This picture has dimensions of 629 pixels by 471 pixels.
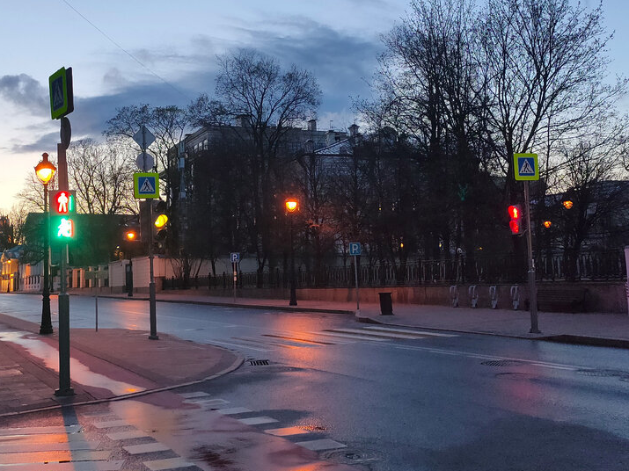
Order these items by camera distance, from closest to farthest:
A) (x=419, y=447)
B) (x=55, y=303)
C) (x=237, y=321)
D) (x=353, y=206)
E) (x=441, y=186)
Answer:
(x=419, y=447) → (x=237, y=321) → (x=441, y=186) → (x=353, y=206) → (x=55, y=303)

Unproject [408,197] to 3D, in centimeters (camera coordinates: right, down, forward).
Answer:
(490, -202, 3804)

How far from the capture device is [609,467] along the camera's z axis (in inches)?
260

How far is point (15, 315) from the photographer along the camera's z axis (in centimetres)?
3444

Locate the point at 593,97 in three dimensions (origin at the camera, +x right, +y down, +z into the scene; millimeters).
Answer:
(12041, -6025, 31899)

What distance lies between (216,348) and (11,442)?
9717mm

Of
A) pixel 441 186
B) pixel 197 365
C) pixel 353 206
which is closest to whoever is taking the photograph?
pixel 197 365

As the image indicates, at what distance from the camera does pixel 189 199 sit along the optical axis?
6129 centimetres

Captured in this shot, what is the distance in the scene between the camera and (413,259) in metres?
41.7

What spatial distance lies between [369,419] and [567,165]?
26516mm

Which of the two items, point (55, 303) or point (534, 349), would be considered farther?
point (55, 303)

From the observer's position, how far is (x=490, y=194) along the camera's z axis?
33794 mm

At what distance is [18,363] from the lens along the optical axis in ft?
49.5

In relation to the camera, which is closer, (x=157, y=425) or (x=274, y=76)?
(x=157, y=425)

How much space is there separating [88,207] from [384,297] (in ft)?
172

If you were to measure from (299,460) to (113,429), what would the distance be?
2766mm

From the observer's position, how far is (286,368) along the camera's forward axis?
14.1 m

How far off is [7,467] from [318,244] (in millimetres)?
45110

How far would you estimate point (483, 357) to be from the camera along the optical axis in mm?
15158

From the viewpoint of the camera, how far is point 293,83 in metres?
52.9

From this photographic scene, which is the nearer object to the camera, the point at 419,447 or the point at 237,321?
the point at 419,447

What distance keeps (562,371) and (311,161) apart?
38.6m

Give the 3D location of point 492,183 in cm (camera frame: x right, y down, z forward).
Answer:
(823, -245, 3401)
